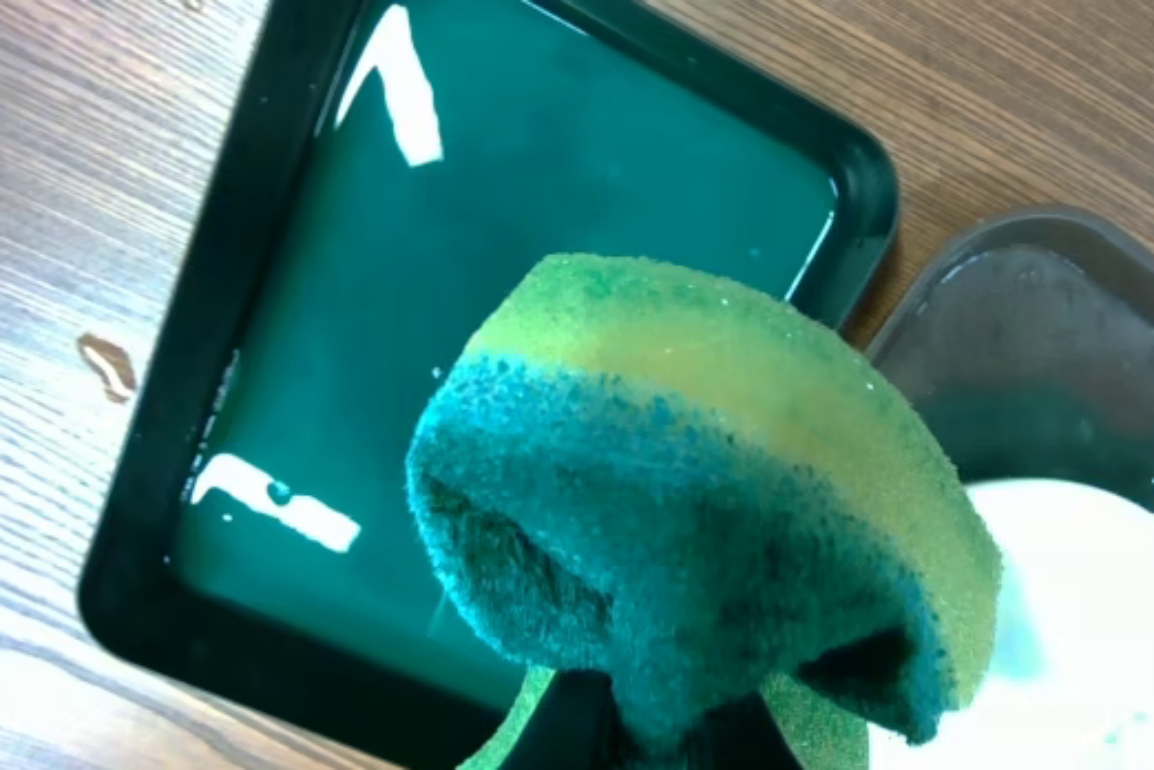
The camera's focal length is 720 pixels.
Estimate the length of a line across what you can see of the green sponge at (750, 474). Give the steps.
Actual size ~ 4.5 cm
Edge pixels: (611, 675), (843, 343)
Size in the image = sqrt((843 - 611)**2 + (675 - 343)**2) = 405 px
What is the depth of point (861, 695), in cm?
8.2
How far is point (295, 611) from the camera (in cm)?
28.8
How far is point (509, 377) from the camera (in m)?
0.073
